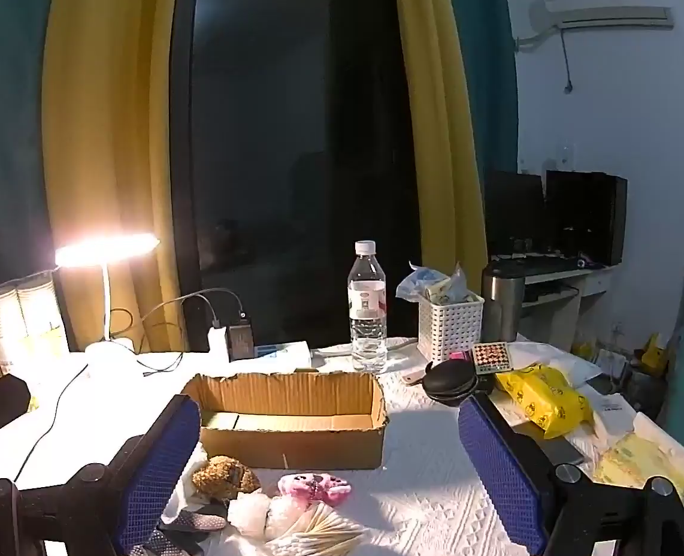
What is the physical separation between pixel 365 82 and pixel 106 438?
1223 millimetres

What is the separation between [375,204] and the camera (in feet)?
4.006

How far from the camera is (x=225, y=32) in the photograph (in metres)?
0.880

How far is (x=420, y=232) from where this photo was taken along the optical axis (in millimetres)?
1195

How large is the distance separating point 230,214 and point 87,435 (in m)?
0.726

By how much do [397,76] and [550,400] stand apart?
1.134 meters

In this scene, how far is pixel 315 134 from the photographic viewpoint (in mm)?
1088

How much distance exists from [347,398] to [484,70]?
1633 millimetres

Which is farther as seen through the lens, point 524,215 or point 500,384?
point 524,215

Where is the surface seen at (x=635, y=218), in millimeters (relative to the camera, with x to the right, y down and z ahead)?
(1635, -348, 1556)

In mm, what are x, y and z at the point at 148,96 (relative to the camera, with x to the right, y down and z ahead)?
(-420, -406, 659)

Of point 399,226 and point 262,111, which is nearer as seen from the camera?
point 262,111

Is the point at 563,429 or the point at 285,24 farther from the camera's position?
the point at 285,24

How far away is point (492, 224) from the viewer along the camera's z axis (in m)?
1.607

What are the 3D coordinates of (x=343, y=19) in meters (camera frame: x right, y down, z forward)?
(0.014, -0.901, 1.055)

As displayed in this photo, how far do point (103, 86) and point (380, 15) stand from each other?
0.999 m

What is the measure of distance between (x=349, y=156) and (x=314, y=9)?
54.3cm

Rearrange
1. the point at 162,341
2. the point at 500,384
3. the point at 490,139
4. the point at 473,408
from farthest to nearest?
the point at 490,139 > the point at 162,341 > the point at 500,384 > the point at 473,408

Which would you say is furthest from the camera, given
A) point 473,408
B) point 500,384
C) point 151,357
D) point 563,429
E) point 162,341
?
point 162,341

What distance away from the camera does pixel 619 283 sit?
66.22 inches

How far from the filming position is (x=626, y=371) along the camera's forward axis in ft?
5.192

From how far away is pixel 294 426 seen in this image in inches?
18.74

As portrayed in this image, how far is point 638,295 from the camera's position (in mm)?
1598
